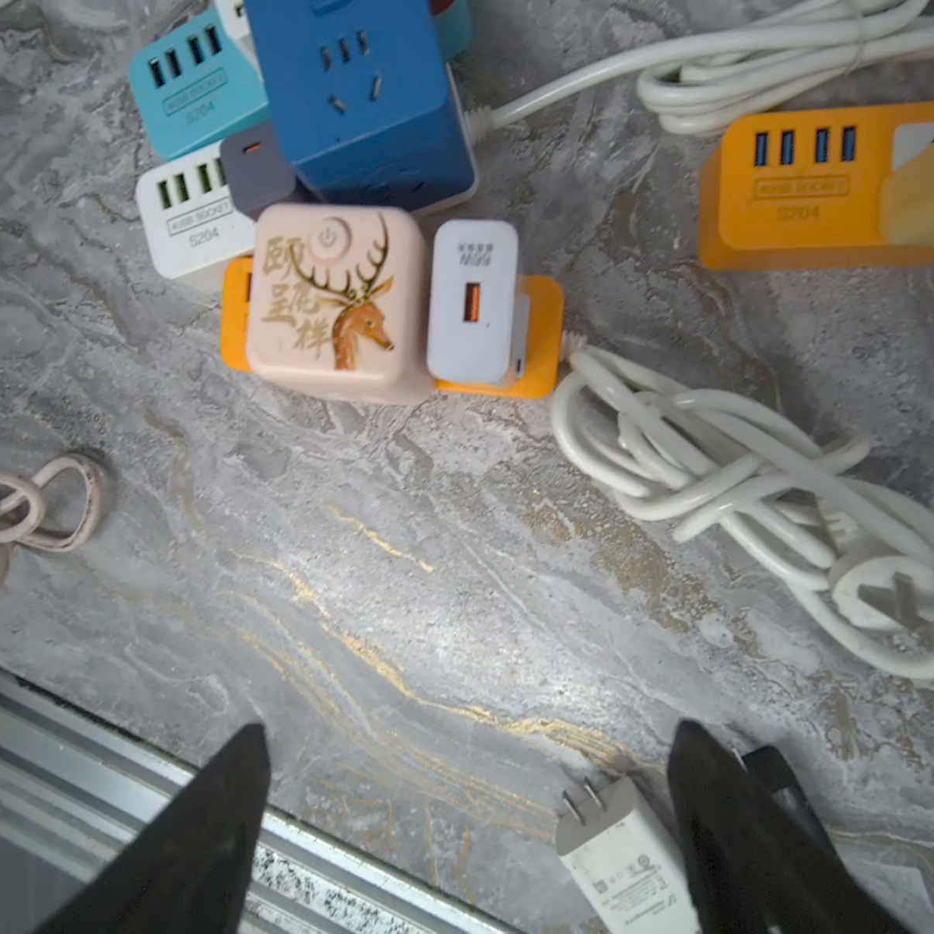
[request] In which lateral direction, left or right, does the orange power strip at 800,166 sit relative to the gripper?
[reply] right
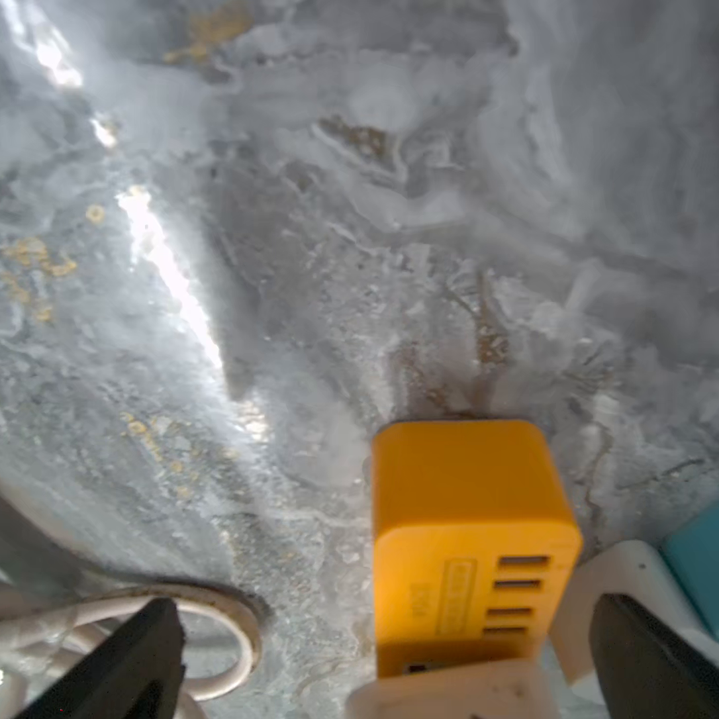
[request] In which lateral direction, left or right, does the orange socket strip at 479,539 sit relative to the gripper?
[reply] right
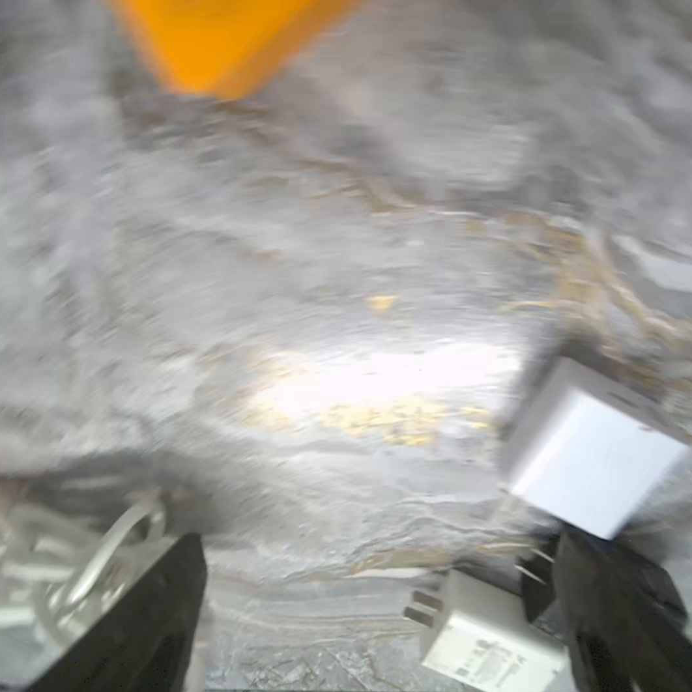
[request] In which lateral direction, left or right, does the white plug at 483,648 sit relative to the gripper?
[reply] right
